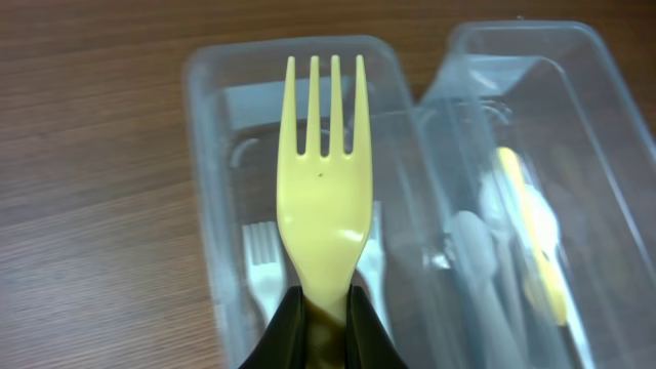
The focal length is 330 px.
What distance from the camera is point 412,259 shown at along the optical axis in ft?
0.919

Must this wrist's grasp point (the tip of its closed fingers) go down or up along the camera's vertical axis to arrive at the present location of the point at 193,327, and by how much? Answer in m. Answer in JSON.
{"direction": "down", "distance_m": 0.068}

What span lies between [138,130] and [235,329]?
0.583 feet

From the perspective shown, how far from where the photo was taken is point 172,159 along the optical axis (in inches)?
10.70

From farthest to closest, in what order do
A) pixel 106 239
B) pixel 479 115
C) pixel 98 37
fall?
pixel 98 37 → pixel 106 239 → pixel 479 115

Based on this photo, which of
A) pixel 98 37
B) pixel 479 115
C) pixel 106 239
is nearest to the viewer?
pixel 479 115

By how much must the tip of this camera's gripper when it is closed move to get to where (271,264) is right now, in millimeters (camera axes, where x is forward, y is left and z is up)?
(163, 44, -28)

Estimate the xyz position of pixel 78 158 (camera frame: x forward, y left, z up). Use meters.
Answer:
(0.259, 0.197, 0.021)

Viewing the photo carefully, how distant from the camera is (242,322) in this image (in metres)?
0.243

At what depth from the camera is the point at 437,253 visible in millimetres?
285

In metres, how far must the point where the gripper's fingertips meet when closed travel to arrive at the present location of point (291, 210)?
0.028

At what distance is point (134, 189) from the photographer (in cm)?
25.9

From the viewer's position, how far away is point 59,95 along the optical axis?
0.271 metres

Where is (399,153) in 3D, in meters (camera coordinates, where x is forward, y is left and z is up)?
(0.309, -0.065, 0.030)

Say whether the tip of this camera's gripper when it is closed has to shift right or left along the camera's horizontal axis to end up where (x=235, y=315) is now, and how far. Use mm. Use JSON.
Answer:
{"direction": "left", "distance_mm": 68}

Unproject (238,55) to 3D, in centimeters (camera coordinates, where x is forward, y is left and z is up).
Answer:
(19.8, 5.4, 7.7)

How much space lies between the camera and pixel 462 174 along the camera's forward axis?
0.315m

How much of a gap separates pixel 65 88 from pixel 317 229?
29.4cm

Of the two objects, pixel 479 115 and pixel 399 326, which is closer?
pixel 479 115

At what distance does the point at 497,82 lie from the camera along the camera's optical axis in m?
0.319

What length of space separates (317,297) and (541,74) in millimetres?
311

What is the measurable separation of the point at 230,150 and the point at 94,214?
4.38 inches

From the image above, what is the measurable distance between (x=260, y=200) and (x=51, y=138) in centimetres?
17.1

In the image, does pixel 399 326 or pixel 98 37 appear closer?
pixel 399 326

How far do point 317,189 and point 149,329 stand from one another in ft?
0.677

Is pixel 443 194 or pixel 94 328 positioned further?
pixel 443 194

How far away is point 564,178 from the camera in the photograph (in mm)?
335
